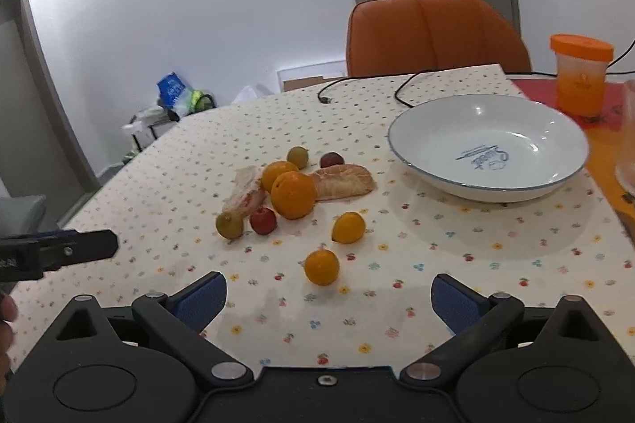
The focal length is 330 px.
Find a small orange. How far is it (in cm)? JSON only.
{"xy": [294, 196], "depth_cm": 28.2}
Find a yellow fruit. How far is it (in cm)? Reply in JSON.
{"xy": [348, 228], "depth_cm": 25.1}
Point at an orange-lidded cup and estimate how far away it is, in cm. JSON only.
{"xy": [583, 57], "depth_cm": 30.4}
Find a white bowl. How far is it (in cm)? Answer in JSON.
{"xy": [479, 147], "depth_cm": 32.6}
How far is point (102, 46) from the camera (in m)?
1.803
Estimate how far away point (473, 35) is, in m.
0.680
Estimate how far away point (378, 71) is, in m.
0.660
